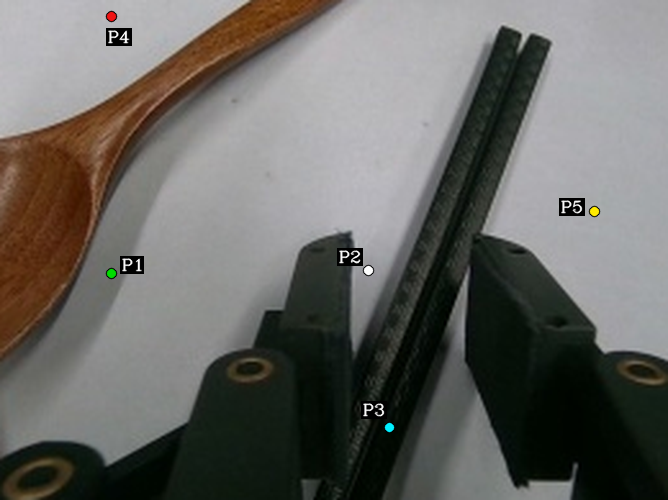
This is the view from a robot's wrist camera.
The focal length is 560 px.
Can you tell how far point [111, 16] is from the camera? Approximately 5.5 inches.
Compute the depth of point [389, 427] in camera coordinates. Approximately 4.2 inches.
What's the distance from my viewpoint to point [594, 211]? Approximately 5.1 inches.
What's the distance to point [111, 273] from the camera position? Approximately 4.5 inches.
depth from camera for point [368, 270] Approximately 4.7 inches.
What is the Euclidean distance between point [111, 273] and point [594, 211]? Approximately 4.3 inches.
